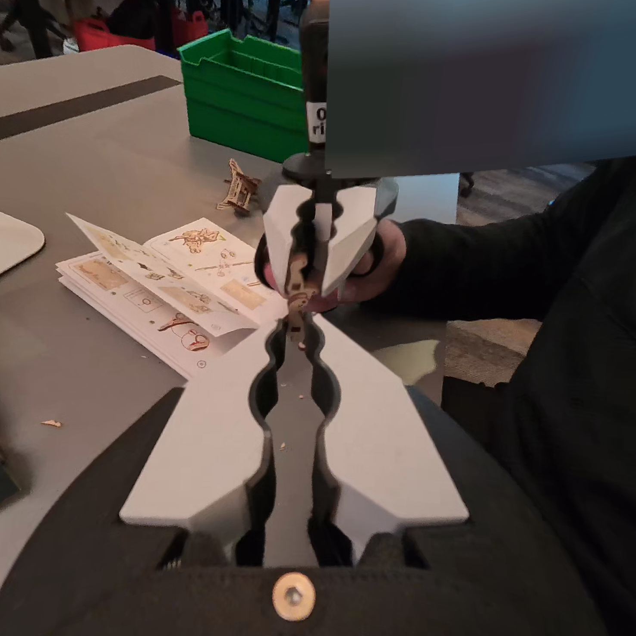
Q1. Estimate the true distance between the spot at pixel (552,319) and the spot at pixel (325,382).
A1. 0.264 m.

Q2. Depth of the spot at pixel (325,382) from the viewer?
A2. 0.099 m.

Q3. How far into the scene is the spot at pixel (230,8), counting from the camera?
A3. 3.606 m.

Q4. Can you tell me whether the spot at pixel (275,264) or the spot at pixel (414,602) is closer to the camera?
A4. The spot at pixel (414,602).

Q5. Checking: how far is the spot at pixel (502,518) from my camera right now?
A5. 0.061 m.

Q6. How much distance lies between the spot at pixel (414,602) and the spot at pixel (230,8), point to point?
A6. 4.702 m.

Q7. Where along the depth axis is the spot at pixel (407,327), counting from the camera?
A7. 0.373 m.

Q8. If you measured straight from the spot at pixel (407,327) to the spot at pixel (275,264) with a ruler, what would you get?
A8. 0.221 m.

